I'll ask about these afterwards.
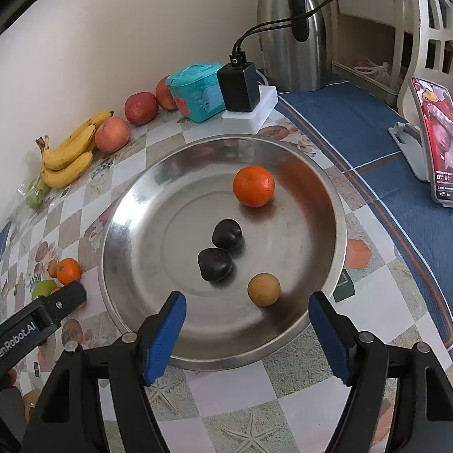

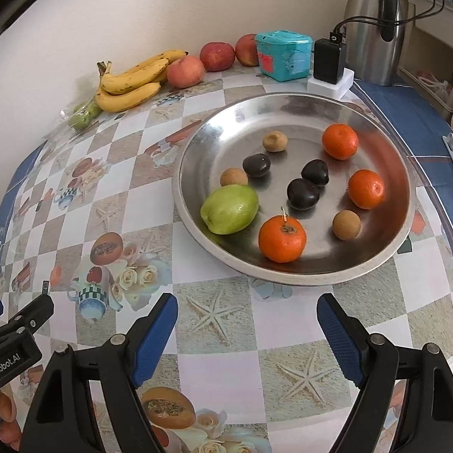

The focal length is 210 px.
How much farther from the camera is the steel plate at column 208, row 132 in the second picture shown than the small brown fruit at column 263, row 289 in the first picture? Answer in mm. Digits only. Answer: 61
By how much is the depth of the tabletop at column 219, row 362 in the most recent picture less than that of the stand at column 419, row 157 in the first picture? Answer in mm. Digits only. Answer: 58
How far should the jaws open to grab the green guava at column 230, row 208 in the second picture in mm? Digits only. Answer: 48
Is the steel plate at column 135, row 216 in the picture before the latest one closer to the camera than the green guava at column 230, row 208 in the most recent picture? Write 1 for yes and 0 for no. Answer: 0
